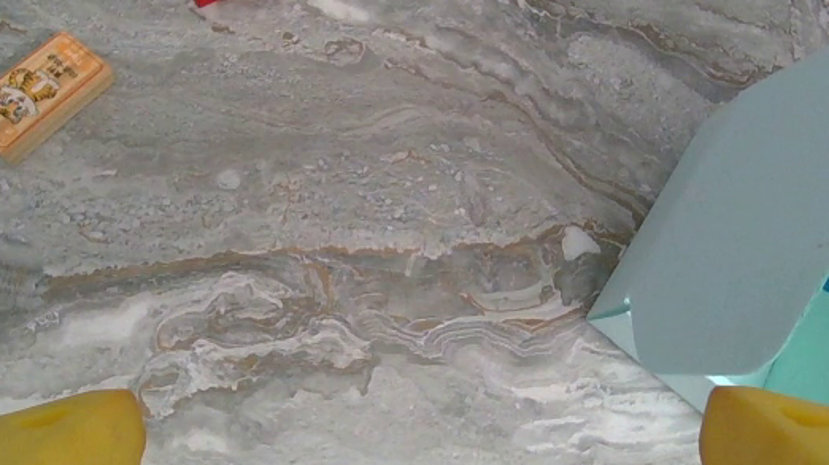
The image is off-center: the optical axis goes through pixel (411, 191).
How many centimetres is the small printed wooden tile from the camera along each axis? The axes are x right, y up, z backward; give signed x, y, z. Answer: (-15.6, 5.2, -27.8)
